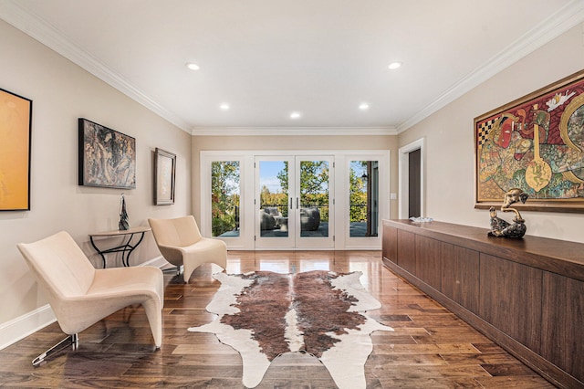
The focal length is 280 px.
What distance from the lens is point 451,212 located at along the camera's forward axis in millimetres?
3709

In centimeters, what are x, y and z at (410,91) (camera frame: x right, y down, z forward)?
(159, -138, 371)

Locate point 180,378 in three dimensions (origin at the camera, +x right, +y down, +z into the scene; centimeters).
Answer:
(-68, 112, 169)

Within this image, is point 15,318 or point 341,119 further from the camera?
point 341,119

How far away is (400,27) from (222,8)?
4.72 ft

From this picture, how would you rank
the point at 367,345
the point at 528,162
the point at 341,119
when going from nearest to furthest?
1. the point at 367,345
2. the point at 528,162
3. the point at 341,119

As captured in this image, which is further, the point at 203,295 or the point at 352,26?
the point at 203,295

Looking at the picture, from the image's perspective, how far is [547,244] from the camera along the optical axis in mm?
2033

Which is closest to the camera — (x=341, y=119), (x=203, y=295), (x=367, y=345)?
(x=367, y=345)

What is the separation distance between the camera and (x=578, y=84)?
2.03m

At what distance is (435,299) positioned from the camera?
291cm

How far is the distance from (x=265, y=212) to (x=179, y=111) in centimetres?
247

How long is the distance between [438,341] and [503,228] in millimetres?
1129

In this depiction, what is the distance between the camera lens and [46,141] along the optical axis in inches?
94.2

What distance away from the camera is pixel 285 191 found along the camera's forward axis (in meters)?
5.71

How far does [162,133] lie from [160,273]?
273cm

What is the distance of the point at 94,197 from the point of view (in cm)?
294

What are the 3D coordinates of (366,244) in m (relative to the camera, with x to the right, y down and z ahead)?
(1.54, 1.03, 5.72)

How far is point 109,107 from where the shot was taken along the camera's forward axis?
3.19 metres

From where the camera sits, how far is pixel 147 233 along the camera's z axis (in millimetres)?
4012

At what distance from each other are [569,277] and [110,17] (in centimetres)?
356

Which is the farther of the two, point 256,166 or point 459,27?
point 256,166

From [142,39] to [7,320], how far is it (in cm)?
249
